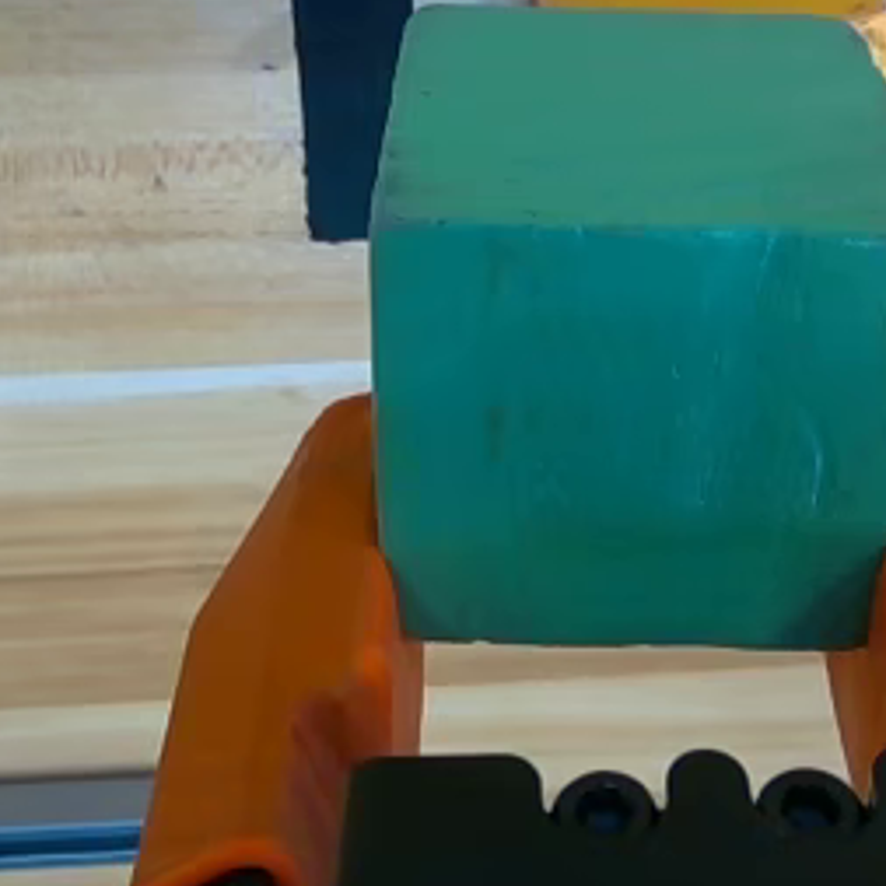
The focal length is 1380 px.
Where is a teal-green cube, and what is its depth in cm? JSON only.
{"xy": [667, 236], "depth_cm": 9.7}
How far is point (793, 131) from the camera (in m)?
0.110
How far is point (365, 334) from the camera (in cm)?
26.4
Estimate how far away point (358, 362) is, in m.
0.268
